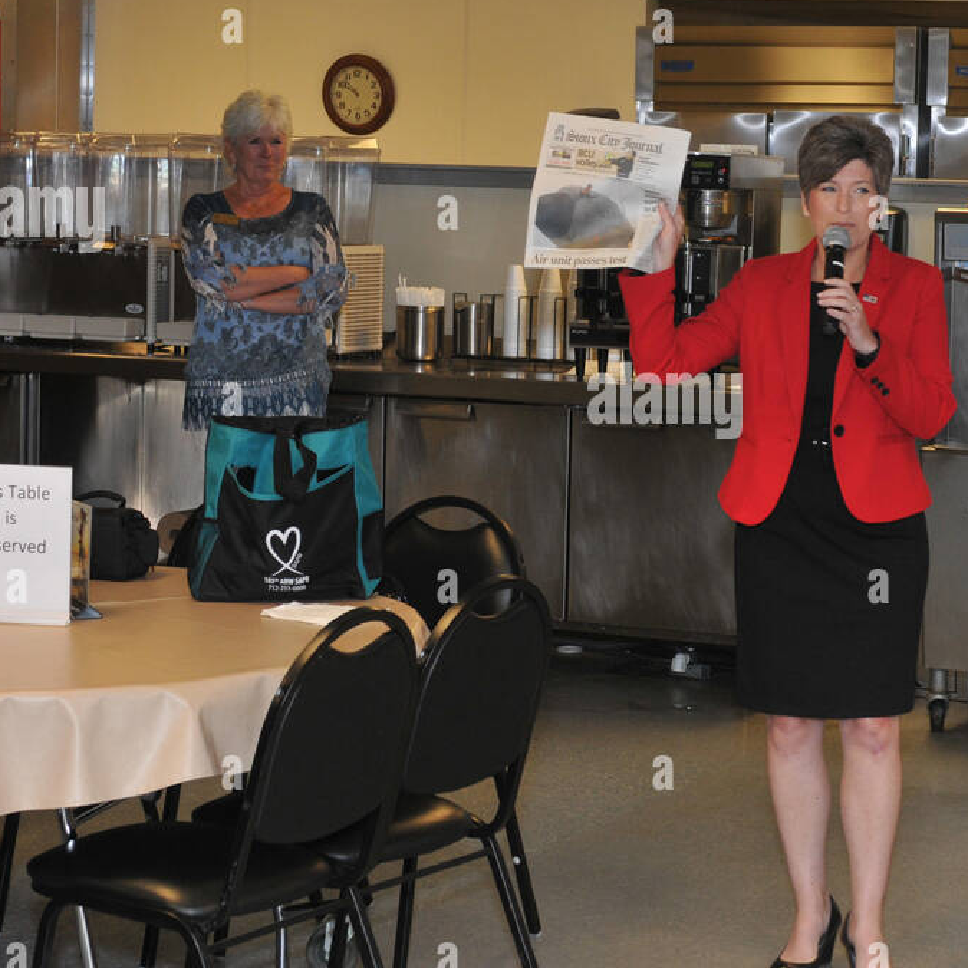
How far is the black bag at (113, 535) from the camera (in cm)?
446.5
